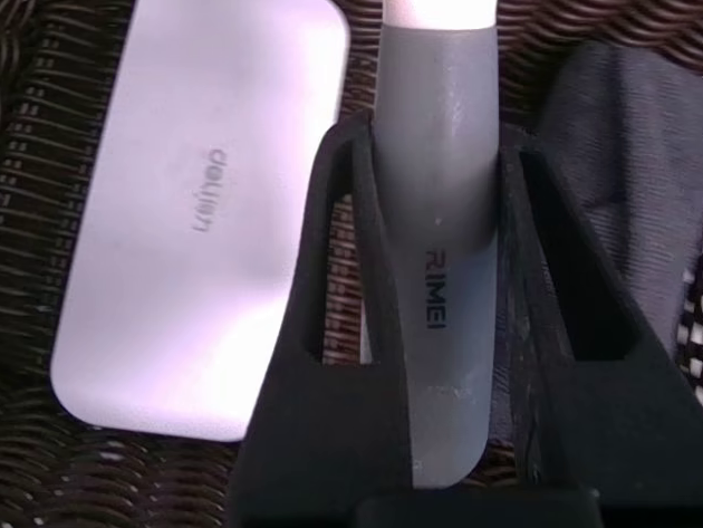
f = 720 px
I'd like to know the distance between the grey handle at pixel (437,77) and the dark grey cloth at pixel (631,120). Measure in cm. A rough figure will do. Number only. 9
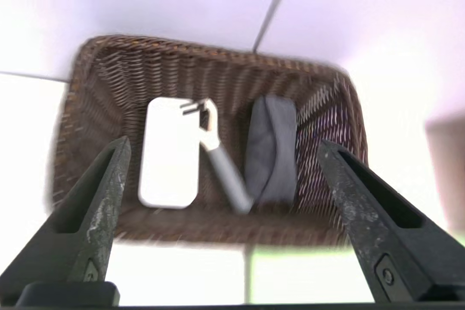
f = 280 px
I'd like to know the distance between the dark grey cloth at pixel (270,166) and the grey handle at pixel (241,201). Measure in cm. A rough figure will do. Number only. 6
